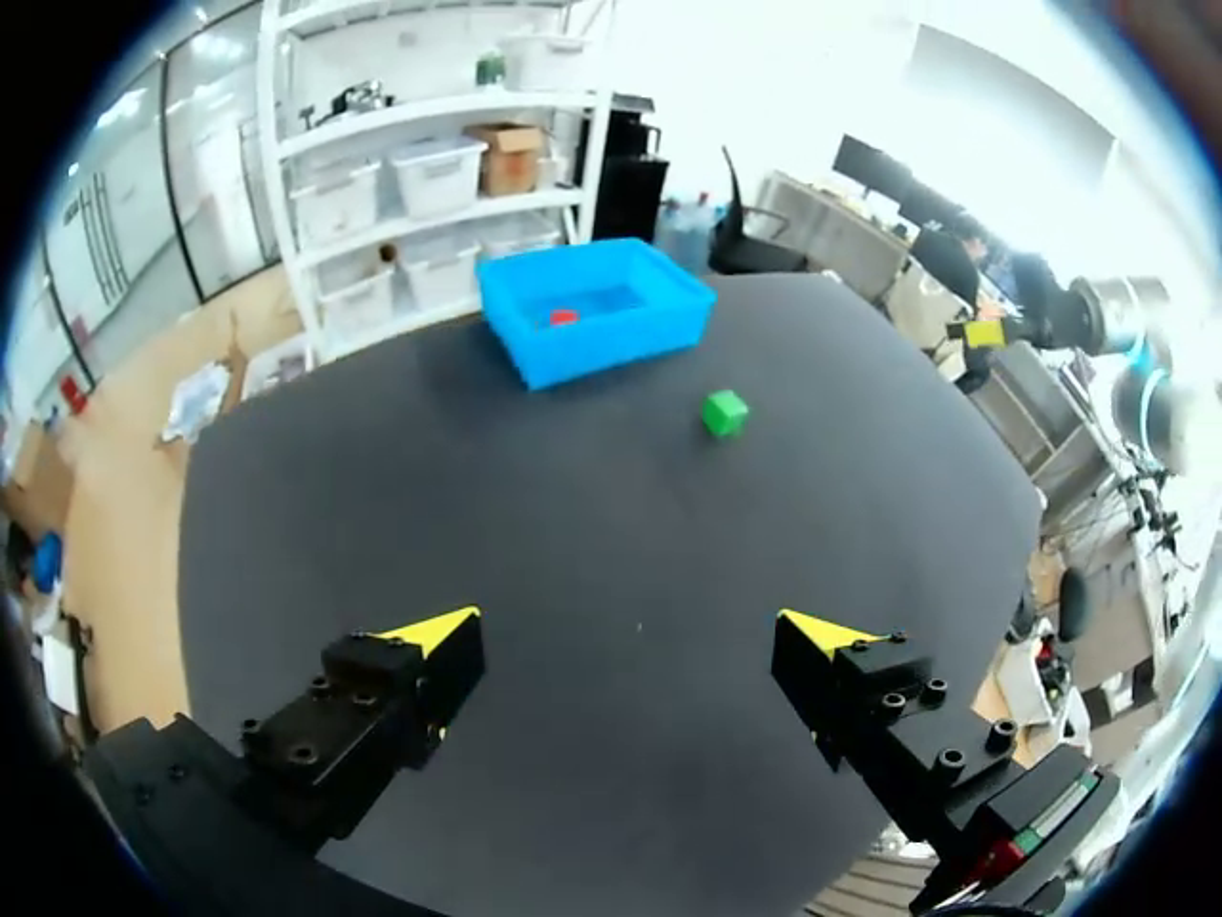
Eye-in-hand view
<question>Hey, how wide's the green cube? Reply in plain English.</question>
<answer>Something like 48 mm.</answer>
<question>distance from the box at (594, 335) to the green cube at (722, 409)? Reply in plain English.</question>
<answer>Approximately 141 mm.</answer>
